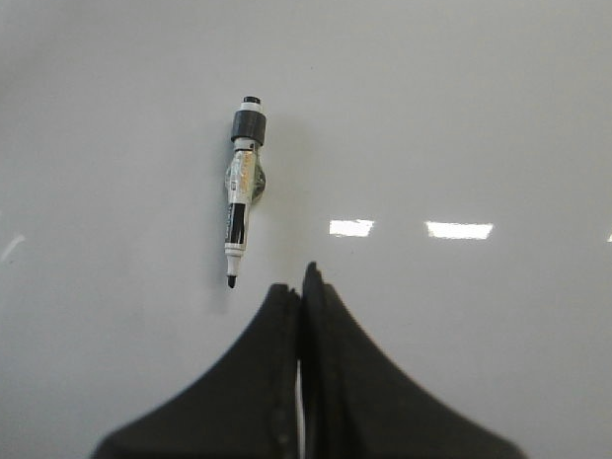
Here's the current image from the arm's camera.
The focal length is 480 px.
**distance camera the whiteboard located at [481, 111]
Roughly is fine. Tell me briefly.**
Around 378 mm.

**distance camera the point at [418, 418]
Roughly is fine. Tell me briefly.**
Around 66 mm.

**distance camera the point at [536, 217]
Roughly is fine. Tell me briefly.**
Around 369 mm.

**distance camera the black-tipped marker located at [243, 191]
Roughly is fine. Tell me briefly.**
Around 343 mm.

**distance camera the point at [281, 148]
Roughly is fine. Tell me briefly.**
Around 373 mm.

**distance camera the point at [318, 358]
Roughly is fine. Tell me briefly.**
Around 93 mm.

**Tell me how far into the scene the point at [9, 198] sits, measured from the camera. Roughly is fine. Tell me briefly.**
It's about 363 mm away.

